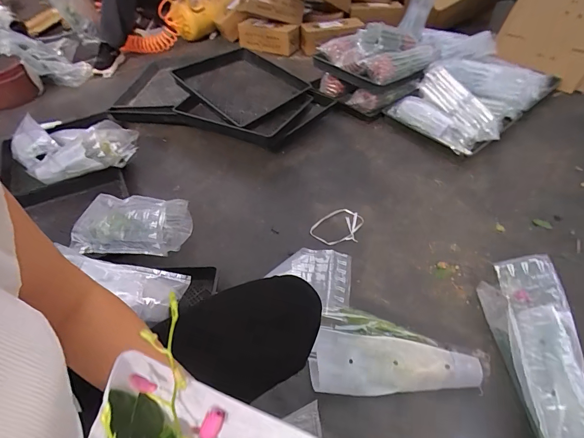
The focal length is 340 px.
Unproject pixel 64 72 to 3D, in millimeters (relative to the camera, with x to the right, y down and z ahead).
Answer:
(-1177, -761, 1777)

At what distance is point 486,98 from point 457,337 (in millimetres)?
991

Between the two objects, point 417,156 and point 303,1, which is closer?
point 417,156

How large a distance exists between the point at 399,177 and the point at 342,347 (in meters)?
0.67

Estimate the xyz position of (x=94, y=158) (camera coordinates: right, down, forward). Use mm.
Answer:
(-635, -195, 1101)

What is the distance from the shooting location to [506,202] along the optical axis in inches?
43.32

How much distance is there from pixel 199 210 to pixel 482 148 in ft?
3.38

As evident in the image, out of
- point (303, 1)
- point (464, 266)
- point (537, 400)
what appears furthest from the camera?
point (303, 1)

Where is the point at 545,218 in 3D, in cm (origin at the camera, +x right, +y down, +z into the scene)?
(76.5, -0.1, 103.6)

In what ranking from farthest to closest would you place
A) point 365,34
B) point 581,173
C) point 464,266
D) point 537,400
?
point 365,34 > point 581,173 > point 464,266 > point 537,400

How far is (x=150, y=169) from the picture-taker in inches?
50.75

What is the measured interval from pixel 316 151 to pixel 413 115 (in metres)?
0.40

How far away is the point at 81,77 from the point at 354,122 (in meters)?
1.47

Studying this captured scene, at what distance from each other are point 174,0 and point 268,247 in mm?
1857

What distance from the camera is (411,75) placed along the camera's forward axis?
57.15 inches

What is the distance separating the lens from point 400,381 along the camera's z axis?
71.5 centimetres

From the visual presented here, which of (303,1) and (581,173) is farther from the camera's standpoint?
(303,1)

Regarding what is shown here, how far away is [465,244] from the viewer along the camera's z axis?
1.00m

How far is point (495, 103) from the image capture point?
129.3 cm

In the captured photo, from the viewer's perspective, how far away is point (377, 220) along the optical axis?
1.08m

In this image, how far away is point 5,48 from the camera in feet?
5.83

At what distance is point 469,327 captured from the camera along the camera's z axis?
82.2cm

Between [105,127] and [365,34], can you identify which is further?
[365,34]
